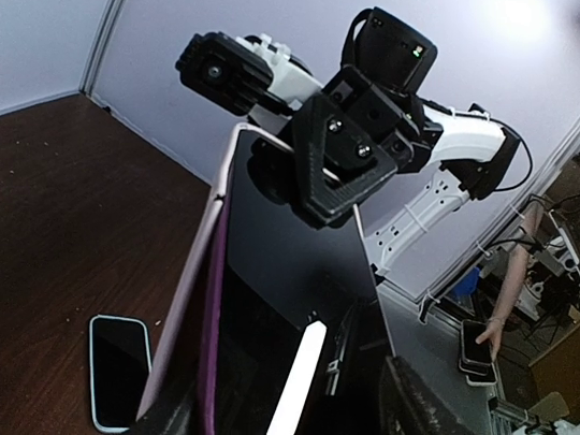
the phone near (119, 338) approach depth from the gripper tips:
8 inches
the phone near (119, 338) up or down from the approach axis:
Down
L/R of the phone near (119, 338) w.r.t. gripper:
Left
